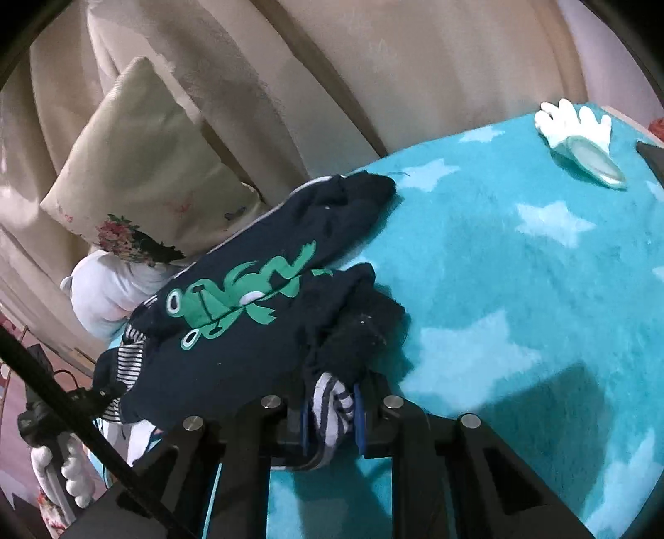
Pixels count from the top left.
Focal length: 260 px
Q: what's the real distance the surface at column 510, row 210 to the surface at column 232, row 280
In millimetres, please.
A: 221
Q: What distance separates the surface at column 474, row 347 from the surface at column 367, row 298? In millimetres, please.
A: 57
Q: closer to camera: the surface at column 474, row 347 or the surface at column 319, row 269?
A: surface at column 474, row 347
Q: What's the z-distance of the surface at column 377, row 243 from the camera? In millimetres, please.
A: 174
